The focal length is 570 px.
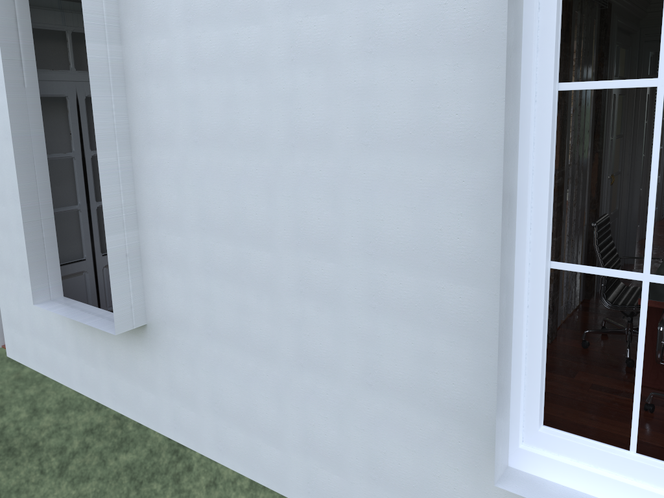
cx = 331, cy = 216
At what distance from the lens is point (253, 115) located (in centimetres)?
261

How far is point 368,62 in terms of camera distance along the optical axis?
7.21 feet

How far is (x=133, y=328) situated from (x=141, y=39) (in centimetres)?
161

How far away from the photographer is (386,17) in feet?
6.97

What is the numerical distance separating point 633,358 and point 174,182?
3.59 m

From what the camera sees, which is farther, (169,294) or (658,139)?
(169,294)

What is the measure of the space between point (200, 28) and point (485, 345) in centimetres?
191

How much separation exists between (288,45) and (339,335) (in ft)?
4.15

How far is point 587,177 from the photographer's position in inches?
209

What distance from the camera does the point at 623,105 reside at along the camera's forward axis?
20.9 ft

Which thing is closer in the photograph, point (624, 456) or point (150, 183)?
point (624, 456)

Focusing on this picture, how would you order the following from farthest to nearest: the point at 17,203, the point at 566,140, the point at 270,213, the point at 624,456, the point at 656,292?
the point at 566,140, the point at 17,203, the point at 656,292, the point at 270,213, the point at 624,456

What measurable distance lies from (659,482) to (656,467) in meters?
0.05

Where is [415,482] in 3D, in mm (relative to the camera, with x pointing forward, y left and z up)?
(2394, -347, -1106)

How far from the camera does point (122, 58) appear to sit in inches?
123

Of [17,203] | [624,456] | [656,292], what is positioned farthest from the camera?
[17,203]

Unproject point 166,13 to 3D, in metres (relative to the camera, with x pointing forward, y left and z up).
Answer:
(2.85, 0.82, 1.01)

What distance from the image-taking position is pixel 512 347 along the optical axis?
189 centimetres

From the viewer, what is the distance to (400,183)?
220 centimetres

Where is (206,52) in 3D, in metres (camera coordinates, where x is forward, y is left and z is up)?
(2.72, 0.59, 0.78)

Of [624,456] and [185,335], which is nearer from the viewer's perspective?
[624,456]

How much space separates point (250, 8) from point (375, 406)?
1810 mm

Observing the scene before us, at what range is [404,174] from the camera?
2.18m
